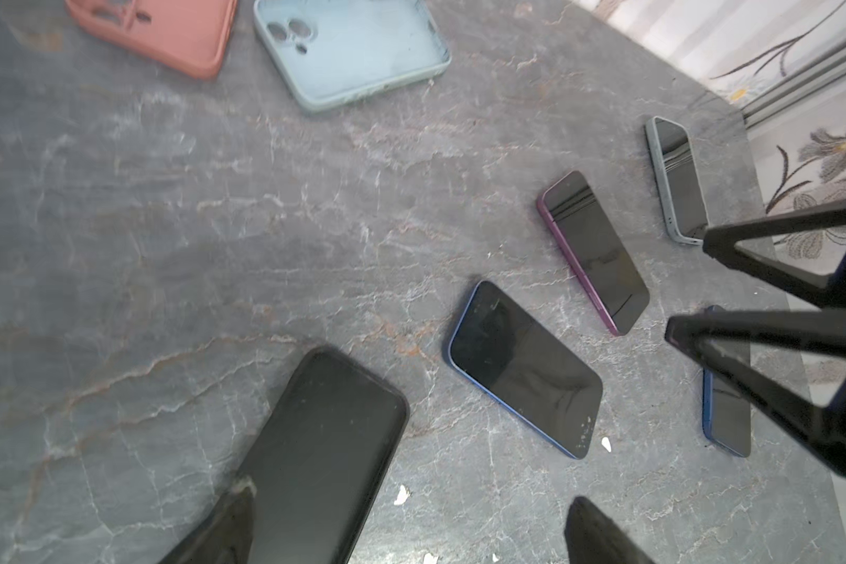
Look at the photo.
Pretend the robot grabs the dark phone at (505, 352) and brings it to the blue-edged phone at (725, 407). Does the gripper carry it left or right in the frame?
Answer: Right.
Compared with the blue-edged phone at (725, 407), is the purple-edged phone at (574, 217) further right or left in the photo?
Answer: Left.
To place the purple-edged phone at (574, 217) at the dark phone at (505, 352), would a person move it down or up in the picture?
Answer: Down.
